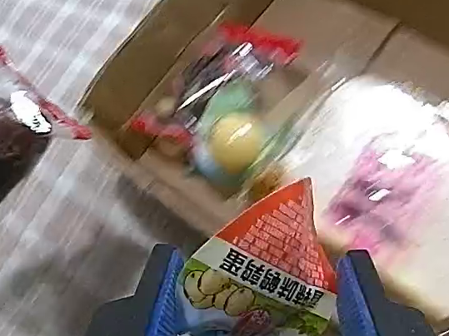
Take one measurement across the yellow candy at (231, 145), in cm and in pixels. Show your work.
True size: about 2.9 cm
Edges: (218, 165), (253, 116)
Size in pixels = sqrt((253 - 218)^2 + (165 - 116)^2) = 60 px
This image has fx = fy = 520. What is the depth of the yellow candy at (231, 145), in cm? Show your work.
Distance = focal length * true size / size in pixels = 520 * 2.9 / 60 = 25.1 cm
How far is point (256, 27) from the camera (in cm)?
31.2
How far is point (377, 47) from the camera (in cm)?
28.4
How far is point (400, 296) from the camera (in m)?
0.190
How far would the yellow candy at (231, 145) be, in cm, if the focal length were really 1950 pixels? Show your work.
Distance = focal length * true size / size in pixels = 1950 * 2.9 / 60 = 94.2 cm
